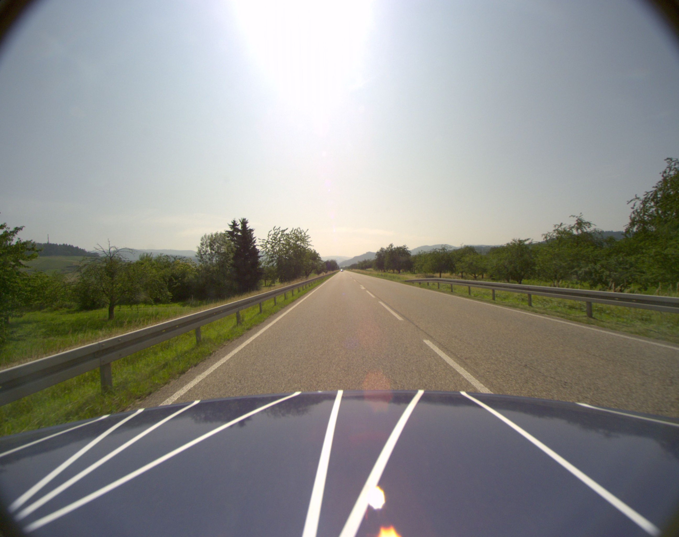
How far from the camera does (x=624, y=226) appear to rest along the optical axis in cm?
3478

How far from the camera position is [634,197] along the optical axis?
3351 cm

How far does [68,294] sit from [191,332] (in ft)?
81.1

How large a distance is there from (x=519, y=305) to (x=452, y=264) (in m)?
46.0

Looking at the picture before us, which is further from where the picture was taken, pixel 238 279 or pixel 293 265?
pixel 238 279

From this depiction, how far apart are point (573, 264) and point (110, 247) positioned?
4383cm

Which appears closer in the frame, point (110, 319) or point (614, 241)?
point (110, 319)

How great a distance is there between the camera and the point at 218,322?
5.89m

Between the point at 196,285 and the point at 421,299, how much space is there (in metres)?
36.6

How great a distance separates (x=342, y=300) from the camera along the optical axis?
12.9 meters

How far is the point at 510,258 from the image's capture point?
97.7 ft

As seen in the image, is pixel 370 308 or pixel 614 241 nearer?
pixel 370 308

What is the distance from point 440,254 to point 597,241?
2480 centimetres

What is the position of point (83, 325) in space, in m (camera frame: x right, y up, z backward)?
(-22.59, -4.77, -20.92)

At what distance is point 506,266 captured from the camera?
29.1 meters

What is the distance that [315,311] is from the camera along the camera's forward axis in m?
9.80

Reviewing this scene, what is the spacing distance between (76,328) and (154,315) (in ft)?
18.5

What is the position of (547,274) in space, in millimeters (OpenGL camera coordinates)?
(22074, -350, -25475)

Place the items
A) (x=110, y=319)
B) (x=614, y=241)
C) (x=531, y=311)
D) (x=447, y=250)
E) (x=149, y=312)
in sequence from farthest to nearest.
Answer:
1. (x=447, y=250)
2. (x=614, y=241)
3. (x=149, y=312)
4. (x=110, y=319)
5. (x=531, y=311)

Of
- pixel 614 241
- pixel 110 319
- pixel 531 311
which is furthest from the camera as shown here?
pixel 614 241

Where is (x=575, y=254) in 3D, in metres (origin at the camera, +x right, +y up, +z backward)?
(22.59, 1.57, -22.90)

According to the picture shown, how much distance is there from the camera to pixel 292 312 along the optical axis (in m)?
9.81

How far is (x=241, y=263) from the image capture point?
151ft
